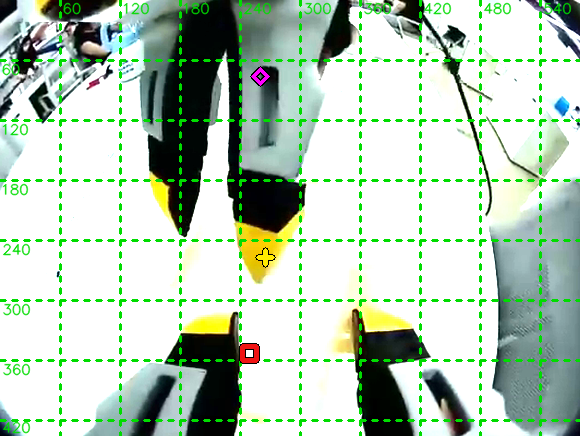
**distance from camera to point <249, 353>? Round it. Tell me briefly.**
18 cm.

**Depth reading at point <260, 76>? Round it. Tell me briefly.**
That's 6 cm.

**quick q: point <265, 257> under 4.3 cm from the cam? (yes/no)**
No

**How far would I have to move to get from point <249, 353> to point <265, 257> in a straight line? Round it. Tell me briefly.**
I get 13 cm.

